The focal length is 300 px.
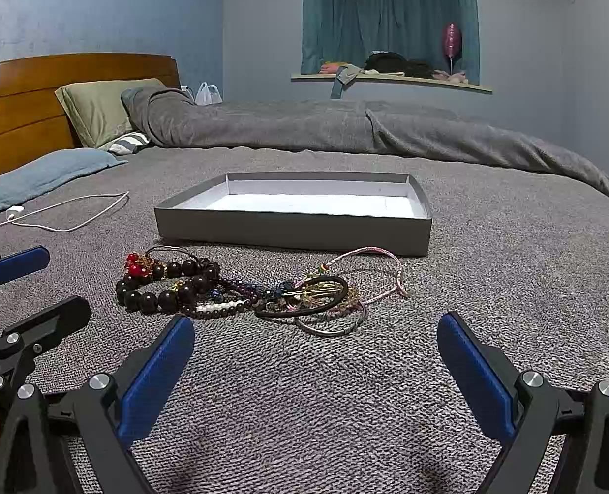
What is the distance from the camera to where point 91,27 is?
0.99m

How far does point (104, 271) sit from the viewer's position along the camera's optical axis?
252mm

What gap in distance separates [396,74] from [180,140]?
70.23 inches

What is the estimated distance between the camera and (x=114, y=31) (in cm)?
116.1

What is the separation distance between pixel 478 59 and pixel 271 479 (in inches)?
101.73

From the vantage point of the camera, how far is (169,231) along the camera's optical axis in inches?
12.47

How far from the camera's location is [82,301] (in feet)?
0.41

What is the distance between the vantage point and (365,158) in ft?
2.41

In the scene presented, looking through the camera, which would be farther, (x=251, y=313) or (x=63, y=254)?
(x=63, y=254)

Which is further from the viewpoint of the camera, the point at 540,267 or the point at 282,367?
the point at 540,267

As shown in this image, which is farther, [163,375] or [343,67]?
[343,67]

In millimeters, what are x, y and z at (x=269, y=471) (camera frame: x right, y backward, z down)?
(-16, -109, 102)

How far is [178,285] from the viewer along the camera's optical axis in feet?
0.75

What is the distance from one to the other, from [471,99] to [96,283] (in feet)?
8.19

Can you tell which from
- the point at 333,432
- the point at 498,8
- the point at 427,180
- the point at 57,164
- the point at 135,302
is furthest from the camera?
the point at 498,8

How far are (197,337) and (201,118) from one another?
1.12 metres

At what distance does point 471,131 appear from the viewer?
0.70 m

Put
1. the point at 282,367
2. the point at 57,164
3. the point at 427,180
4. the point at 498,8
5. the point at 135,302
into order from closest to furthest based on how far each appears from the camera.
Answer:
the point at 282,367, the point at 135,302, the point at 427,180, the point at 57,164, the point at 498,8

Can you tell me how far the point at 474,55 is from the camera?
1.71 m

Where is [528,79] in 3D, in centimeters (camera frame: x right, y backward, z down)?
(174.4, -160.8, -129.1)

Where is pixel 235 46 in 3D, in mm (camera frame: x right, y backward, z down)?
(-615, -2187, -1739)

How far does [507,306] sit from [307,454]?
0.17 metres

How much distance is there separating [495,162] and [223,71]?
245.0 centimetres
